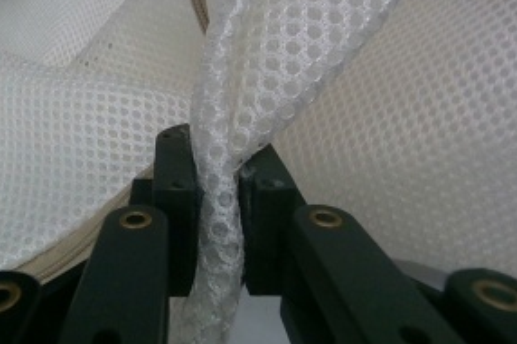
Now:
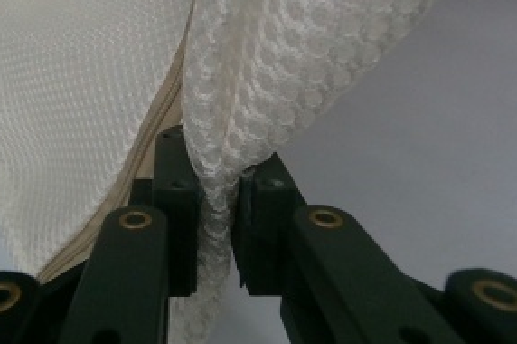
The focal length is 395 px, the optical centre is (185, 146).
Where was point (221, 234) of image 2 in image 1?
moved
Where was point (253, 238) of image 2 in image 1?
on the gripper
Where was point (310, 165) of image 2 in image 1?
hidden
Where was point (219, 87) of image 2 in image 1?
moved
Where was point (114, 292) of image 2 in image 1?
on the gripper
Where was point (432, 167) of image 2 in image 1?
out of view
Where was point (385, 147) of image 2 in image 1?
hidden
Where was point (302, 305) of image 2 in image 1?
on the gripper
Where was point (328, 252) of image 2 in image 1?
on the gripper
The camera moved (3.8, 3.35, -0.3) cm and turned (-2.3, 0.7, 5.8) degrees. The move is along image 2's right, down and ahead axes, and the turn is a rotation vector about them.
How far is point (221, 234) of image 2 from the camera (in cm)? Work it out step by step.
In image 1: it moved, so can't triangulate
Estimated depth ≈ 9.0 cm
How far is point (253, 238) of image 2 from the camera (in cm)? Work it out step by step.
In image 1: it moves with the camera, so can't triangulate
Estimated depth ≈ 7.8 cm
